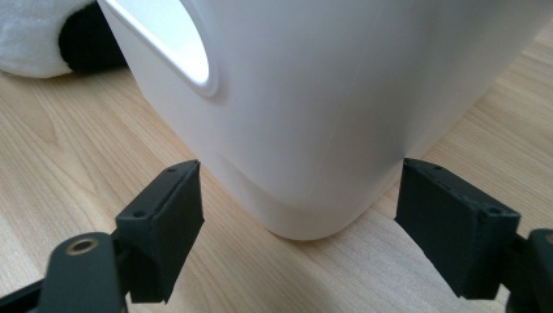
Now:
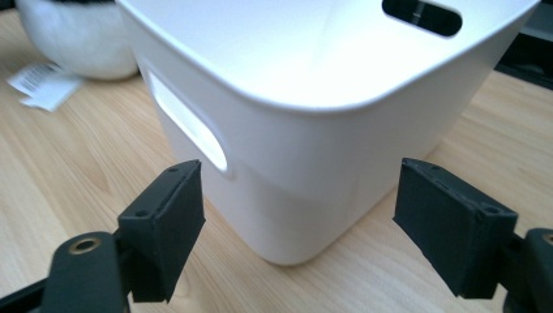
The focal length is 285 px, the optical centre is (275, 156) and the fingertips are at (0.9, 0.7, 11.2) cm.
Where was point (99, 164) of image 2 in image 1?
[46, 110]
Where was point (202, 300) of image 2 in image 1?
[186, 290]
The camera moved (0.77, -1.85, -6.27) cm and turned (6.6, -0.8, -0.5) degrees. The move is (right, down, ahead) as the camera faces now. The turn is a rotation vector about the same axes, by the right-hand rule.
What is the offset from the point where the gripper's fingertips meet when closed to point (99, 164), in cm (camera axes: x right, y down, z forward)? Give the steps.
Match in image 1: (46, 110)
Lens distortion: small
With the camera's turn undone = (46, 110) rotated by (-6.6, 0.8, 0.5) degrees = (55, 142)
Parallax in x = 55 − 99 = -44 px
Pixels from centre = 55 − 275 = -220 px
Depth = (focal length × move right − pixels from centre × move ahead) / parallax = (285 × 0.77 − (-220) × (-6.27)) / (-44) = (219.45 − 1379.4) / (-44) = -1159.95 / (-44) = 26.4 cm
Right of the camera ≈ -16.5 cm
Down from the camera ≈ 0.8 cm
Offset = (right, down, depth) − fingertips = (-16.5, 0.8, 26.4) − (0.9, 0.7, 11.2) = (-17.4, 0.1, 15.2) cm
Between the fingers? no
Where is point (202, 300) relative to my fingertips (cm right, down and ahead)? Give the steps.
Match in image 1: (186, 290)
Lens distortion: small
With the camera's turn undone = (186, 290) rotated by (-6.6, 0.8, 0.5) degrees = (183, 331)
Parallax in y = 331 − 300 = 31 px
Pixels from centre = 331 − 156 = 175 px
Depth = (focal length × move down − pixels from centre × move ahead) / parallax = (285 × (-1.85) − 175 × (-6.27)) / 31 = (-527.25 − (-1097.25)) / 31 = 570 / 31 = 18.4 cm
Right of the camera ≈ -4.8 cm
Down from the camera ≈ 9.4 cm
Offset = (right, down, depth) − fingertips = (-4.8, 9.4, 18.4) − (0.9, 0.7, 11.2) = (-5.7, 8.7, 7.2) cm
Between the fingers? no
